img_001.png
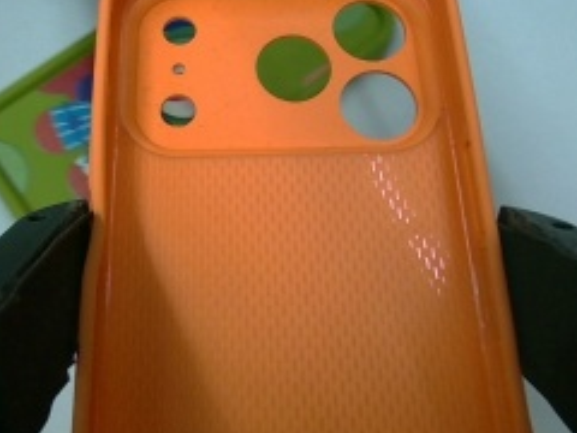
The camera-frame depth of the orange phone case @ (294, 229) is 91 mm.
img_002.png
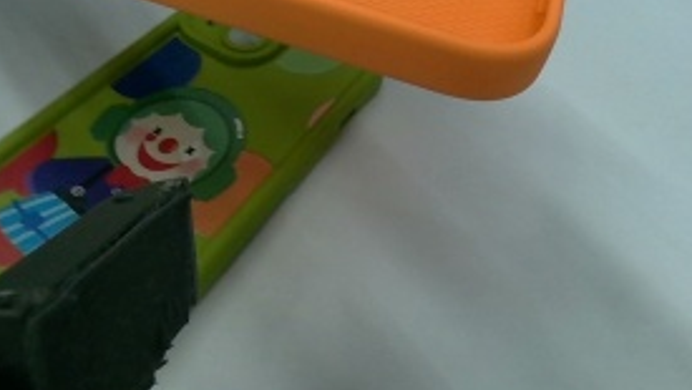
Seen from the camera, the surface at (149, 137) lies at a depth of 173 mm.
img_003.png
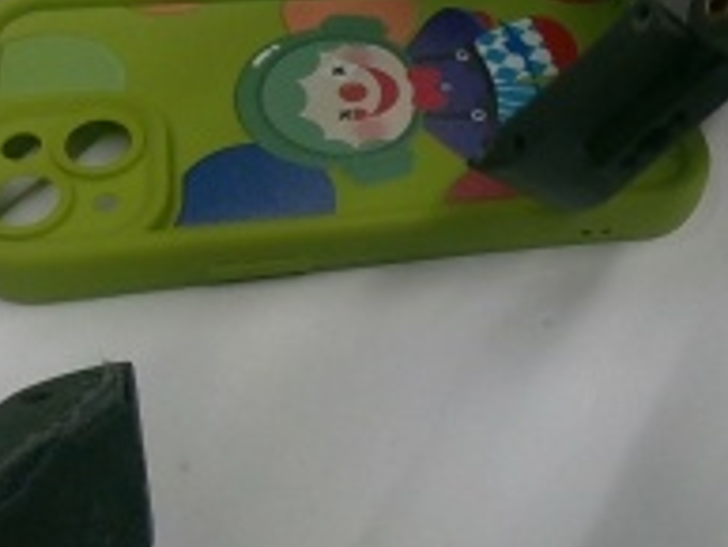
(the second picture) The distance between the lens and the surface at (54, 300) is 59 mm.
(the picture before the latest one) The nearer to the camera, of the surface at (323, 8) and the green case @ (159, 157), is the surface at (323, 8).
